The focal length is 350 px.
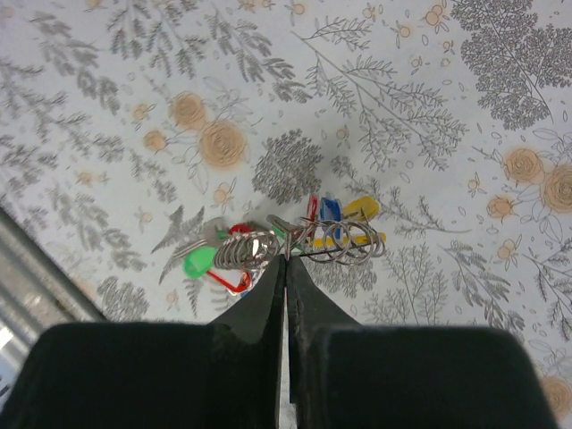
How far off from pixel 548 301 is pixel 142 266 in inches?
13.84

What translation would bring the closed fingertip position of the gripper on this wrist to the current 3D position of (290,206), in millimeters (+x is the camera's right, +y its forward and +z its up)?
(1, 148, 29)

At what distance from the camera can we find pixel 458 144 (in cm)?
28.8

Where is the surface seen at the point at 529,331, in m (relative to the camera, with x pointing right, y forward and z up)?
(0.207, 0.298, -0.097)

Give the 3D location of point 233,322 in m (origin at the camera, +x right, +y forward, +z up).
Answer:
(-0.012, 0.079, -0.023)

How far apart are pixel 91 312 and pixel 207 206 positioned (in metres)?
0.144

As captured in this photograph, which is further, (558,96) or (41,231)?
(41,231)

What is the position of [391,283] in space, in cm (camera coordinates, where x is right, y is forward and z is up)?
(8.8, 29.9, -5.6)

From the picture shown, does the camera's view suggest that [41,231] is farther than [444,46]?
Yes

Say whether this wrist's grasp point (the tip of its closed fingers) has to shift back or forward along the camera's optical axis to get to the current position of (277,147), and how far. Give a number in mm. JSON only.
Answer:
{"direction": "forward", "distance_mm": 144}

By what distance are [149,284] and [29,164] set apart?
0.148 metres

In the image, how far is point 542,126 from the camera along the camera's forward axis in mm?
284

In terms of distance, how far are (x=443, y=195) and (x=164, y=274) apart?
24.9cm

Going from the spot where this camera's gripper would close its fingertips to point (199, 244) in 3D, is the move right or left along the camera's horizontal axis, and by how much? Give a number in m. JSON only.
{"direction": "left", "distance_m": 0.076}

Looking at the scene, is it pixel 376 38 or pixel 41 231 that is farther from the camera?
pixel 41 231

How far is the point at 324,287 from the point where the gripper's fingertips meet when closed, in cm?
16.1

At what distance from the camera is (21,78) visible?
296 mm

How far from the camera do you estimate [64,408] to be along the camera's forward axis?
0.098 ft

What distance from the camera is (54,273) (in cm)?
31.0

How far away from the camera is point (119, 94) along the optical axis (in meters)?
0.294

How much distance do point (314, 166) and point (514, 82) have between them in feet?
0.580

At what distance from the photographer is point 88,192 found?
0.302 metres

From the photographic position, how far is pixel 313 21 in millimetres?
284

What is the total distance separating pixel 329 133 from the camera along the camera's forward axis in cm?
29.1
